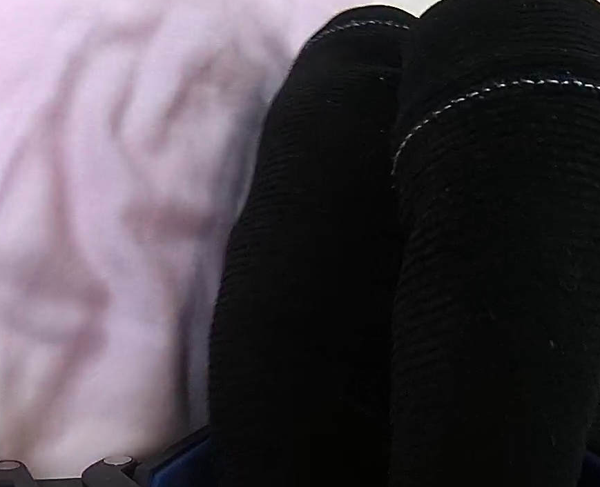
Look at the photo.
Checking: how far is the surface at (x=90, y=7) from my camera right now?
Options: 0.102 m | 0.153 m
0.153 m
What's the camera depth reading for the surface at (x=45, y=285)?
Options: 0.068 m | 0.395 m | 0.220 m | 0.123 m
0.123 m
How far back from the lens is the surface at (x=549, y=415)?
Options: 0.276 m | 0.524 m | 0.145 m | 0.076 m
0.076 m
How far from the camera would you say the surface at (x=299, y=424) is?
Options: 0.111 m | 0.070 m
0.111 m
Check whether the distance from the camera to the surface at (x=80, y=370) is below 0.06 m.
Options: No | Yes
No
Can you tell how far the surface at (x=423, y=448) is from the camera?
Options: 0.085 m | 0.056 m
0.085 m
Report the depth value at the surface at (x=197, y=61).
Options: 0.181 m | 0.084 m | 0.039 m
0.181 m
